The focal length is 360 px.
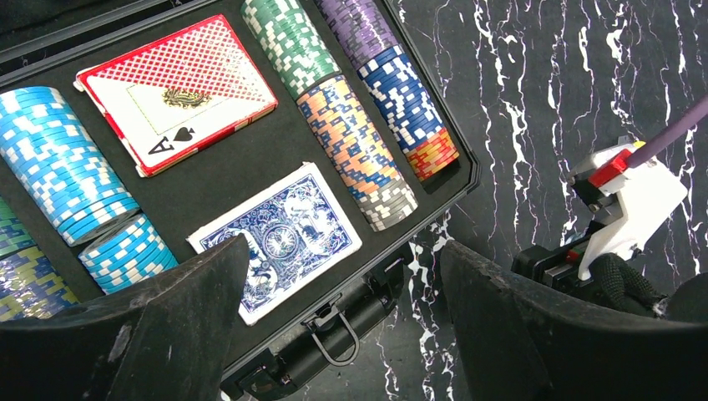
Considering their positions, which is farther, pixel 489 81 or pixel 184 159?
pixel 489 81

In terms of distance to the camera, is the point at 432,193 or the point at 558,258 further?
the point at 432,193

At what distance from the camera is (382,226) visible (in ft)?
0.815

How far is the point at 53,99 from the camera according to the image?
189mm

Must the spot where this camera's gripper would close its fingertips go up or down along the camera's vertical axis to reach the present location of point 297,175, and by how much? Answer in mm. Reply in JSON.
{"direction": "up", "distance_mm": 36}

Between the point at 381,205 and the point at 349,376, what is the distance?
0.153m

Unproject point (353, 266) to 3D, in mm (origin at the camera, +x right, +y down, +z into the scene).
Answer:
(4, 43, 249)

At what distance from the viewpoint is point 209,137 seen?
214 millimetres

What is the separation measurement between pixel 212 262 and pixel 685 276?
22.84 inches

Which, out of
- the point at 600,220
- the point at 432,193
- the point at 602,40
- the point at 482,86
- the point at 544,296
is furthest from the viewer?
the point at 602,40

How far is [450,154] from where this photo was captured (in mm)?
263

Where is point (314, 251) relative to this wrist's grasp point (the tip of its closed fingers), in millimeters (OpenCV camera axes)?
(-19, 13, 84)

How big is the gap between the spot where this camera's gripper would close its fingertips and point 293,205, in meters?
0.088

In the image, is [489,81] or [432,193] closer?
[432,193]

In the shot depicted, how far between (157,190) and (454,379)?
11.65 inches

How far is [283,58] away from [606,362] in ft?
0.739

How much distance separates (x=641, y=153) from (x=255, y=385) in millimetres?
276

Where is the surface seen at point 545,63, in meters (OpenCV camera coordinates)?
(0.216, -0.153, 0.390)

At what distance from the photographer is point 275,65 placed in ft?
0.767

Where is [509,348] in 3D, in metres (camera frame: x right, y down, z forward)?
(0.039, 0.035, 0.086)

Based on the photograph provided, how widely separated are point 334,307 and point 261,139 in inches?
4.73

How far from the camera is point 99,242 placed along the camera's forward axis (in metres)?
0.197

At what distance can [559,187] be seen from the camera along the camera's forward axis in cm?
38.7

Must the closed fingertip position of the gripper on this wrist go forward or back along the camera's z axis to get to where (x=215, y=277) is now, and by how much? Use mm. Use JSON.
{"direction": "back", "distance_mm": 35}

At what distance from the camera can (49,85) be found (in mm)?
195

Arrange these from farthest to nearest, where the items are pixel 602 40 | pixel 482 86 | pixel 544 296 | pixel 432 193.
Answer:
pixel 602 40 > pixel 482 86 > pixel 432 193 > pixel 544 296

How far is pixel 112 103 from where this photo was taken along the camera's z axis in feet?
0.650
